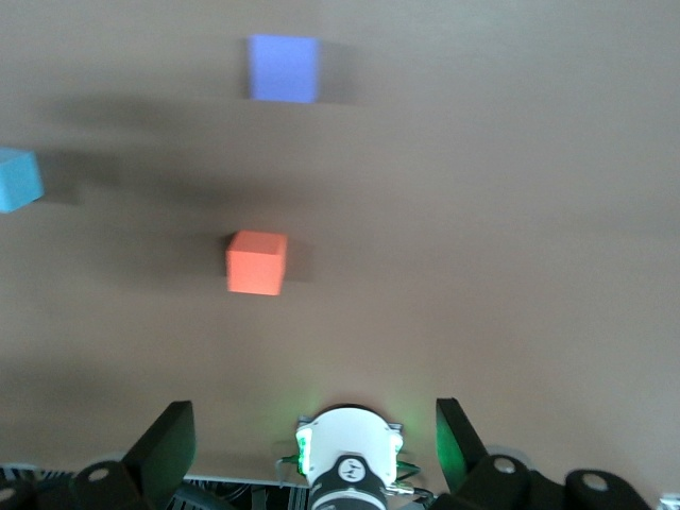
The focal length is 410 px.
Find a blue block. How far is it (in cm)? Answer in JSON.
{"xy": [284, 63], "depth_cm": 40.1}
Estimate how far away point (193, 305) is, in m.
0.625
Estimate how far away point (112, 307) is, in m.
0.634
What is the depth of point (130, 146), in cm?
51.1
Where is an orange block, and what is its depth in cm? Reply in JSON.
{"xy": [256, 254], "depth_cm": 51.4}
